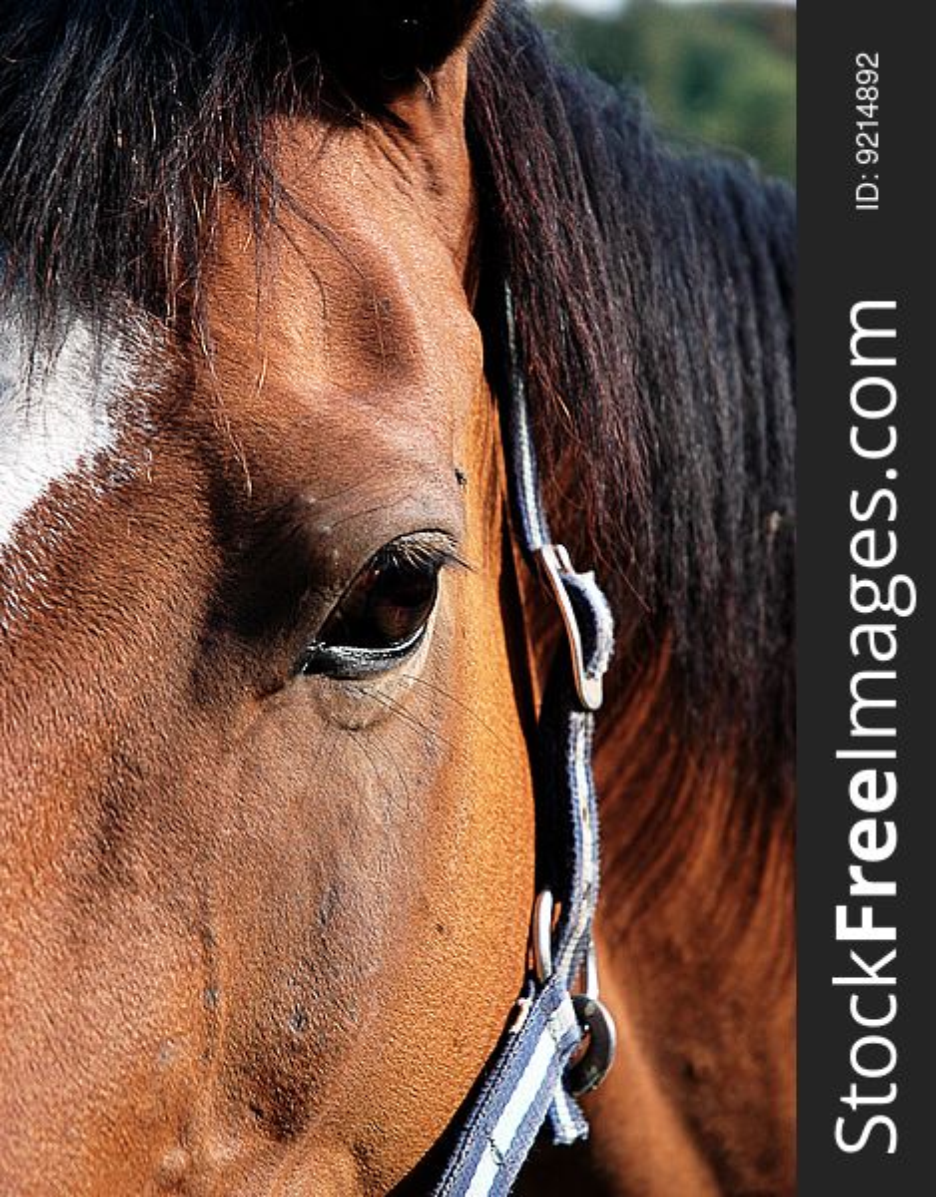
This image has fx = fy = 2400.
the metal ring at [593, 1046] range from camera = 89 cm
